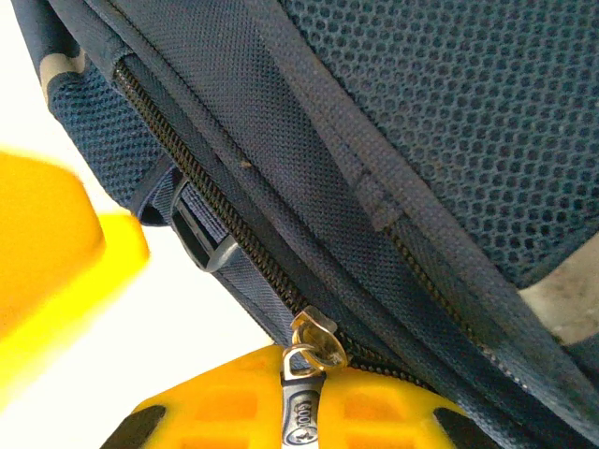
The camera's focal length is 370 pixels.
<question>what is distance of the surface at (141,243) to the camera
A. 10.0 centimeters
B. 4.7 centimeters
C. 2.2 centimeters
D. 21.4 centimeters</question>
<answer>A</answer>
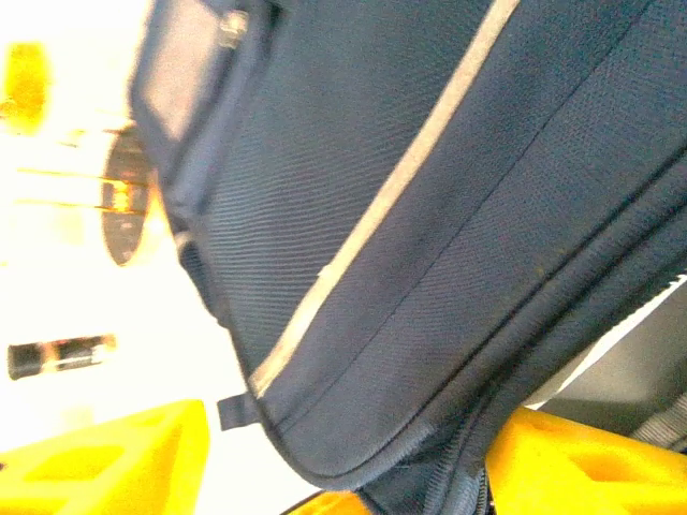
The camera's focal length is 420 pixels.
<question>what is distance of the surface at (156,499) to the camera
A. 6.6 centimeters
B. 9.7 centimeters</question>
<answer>A</answer>
